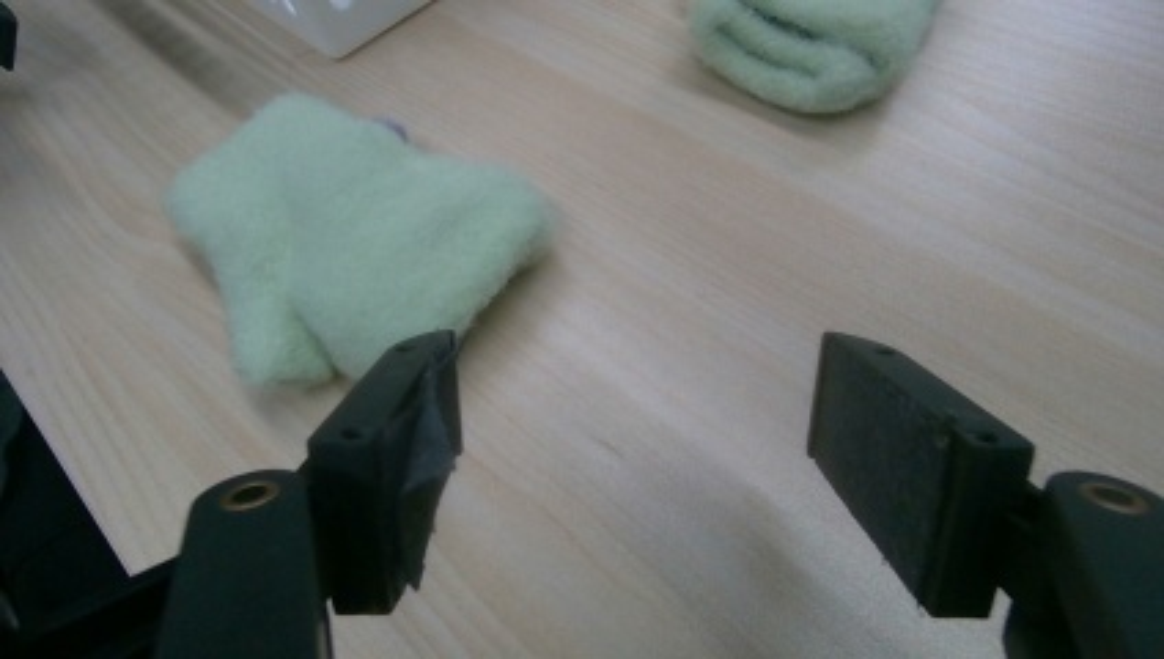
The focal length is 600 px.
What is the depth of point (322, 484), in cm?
6.6
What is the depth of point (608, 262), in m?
0.169
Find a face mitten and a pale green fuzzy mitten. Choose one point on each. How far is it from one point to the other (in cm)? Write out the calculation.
Face mitten: at (819, 53), depth: about 17.7 cm
Pale green fuzzy mitten: at (404, 229), depth: about 15.5 cm
Offset across the image: about 13.0 cm
Depth offset = 17.7 - 15.5 = 2.2 cm
Total distance = sqrt(offset across the image^2 + depth offset^2) = sqrt(13.0^2 + 2.2^2) = 13.2 cm
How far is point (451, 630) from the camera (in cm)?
12.5
